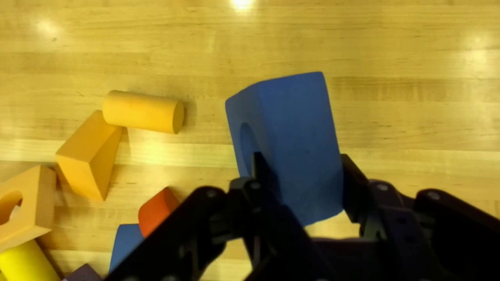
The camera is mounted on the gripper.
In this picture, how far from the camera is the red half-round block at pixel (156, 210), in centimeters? 30.1 cm.
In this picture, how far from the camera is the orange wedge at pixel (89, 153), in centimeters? 29.1 cm.
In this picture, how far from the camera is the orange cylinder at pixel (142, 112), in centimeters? 29.2 cm.
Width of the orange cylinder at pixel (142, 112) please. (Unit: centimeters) 3.6 cm.
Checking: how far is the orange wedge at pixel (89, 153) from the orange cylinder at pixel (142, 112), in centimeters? 6.8 cm.
